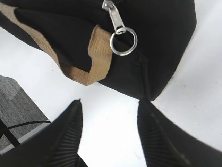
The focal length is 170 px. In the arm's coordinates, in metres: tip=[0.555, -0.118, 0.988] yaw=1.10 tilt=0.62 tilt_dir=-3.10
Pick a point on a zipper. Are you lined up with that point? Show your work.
Zipper: at (119, 31)
Spot straight below the gripper: (145, 101)
Error right in the image ~ 0.000 m
Error up in the image ~ 0.071 m
Image right, in the arm's axes = (cos(yaw), sin(yaw)) = (cos(1.10), sin(1.10)) = (0.454, 0.891)
Image up, in the arm's axes = (-sin(yaw), cos(yaw)) = (-0.891, 0.454)
Move = error right * image right + error up * image up = 0.000 * (0.454, 0.891) + 0.071 * (-0.891, 0.454) = (-0.063, 0.032) m
Goal = tip + move = (0.555, -0.118) + (-0.063, 0.032) = (0.492, -0.086) m
Distance to move = sqrt((-0.063)**2 + 0.032**2) = 0.071 m
Lined up (within 0.02 m)? 0.071 >= 0.02, so no
